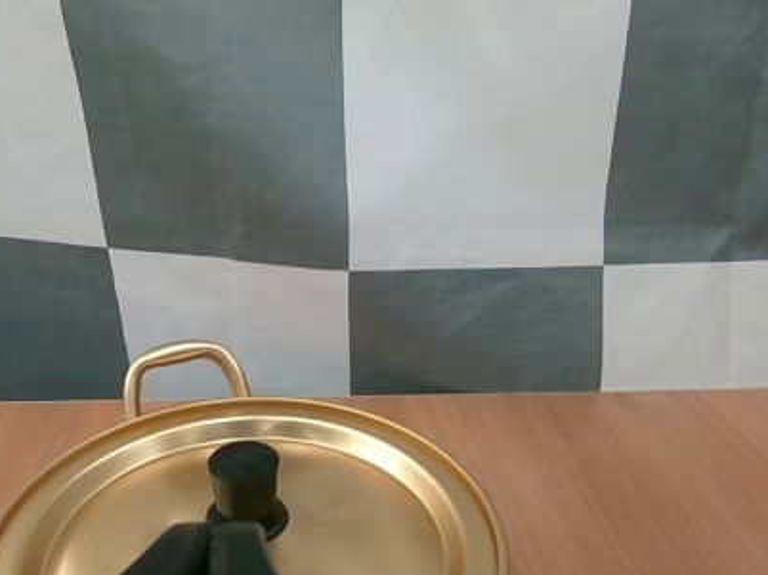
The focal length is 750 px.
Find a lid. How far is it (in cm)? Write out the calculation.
Location: (377, 539)
Endpoints: (22, 493), (504, 547)
Size in the image = √((504 − 22)² + (547 − 493)²) = 485 px
Physical size ≈ 16.6 cm
Distance from the camera = focal length × physical size ÷ size in the image = 750 × 16.6 ÷ 485 = 25.7 cm
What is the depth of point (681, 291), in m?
0.457
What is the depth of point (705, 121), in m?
0.424
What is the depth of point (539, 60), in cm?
41.6
